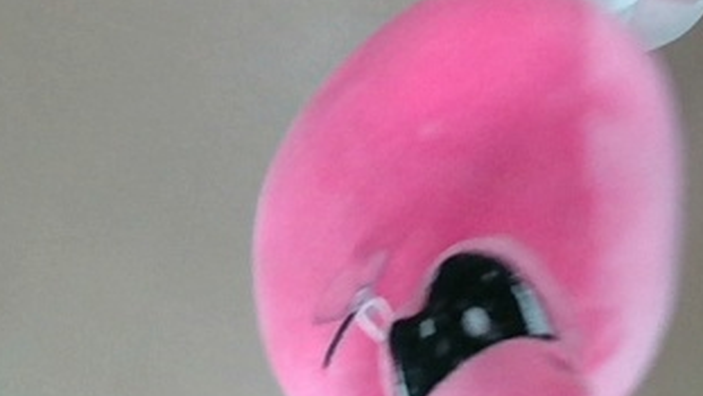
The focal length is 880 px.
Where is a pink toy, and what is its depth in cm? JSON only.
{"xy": [466, 231], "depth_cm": 33.2}
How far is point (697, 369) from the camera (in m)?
0.793
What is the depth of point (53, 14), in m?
0.714
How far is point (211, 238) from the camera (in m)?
0.831
